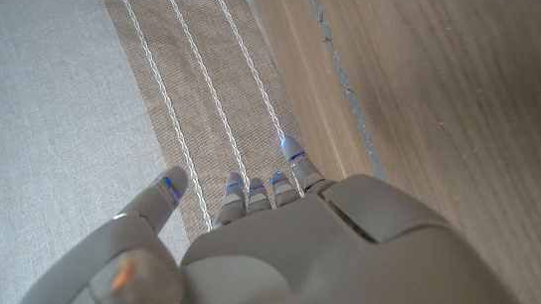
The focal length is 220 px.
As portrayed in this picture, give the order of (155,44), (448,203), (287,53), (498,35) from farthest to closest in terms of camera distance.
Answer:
1. (155,44)
2. (287,53)
3. (448,203)
4. (498,35)

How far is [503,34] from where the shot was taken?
11.1 centimetres

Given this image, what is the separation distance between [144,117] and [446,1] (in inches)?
20.76

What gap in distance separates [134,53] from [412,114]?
58.3cm

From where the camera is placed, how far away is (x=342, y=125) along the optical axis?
29.5 cm

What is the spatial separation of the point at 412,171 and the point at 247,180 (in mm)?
334

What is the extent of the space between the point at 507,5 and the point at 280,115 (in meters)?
0.411

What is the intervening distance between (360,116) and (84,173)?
0.568 m

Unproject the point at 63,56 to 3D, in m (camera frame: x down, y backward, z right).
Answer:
(-0.219, -0.506, -0.514)

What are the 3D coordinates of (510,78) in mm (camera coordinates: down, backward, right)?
(-30, -113, 108)

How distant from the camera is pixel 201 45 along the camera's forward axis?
1.716ft

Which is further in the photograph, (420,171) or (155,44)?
(155,44)

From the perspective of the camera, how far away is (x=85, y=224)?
1.477ft

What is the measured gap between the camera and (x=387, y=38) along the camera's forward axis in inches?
6.95

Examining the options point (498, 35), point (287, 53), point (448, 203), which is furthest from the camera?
point (287, 53)

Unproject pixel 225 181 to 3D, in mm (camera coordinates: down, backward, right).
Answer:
(59, -479, -101)

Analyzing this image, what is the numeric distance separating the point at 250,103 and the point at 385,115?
34.4cm

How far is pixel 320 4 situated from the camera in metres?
0.252

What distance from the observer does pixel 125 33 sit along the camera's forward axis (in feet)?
1.707

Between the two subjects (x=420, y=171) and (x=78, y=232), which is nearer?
(x=420, y=171)

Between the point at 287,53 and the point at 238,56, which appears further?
the point at 238,56

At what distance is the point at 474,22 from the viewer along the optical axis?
120mm

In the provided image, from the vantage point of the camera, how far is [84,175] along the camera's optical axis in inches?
18.30
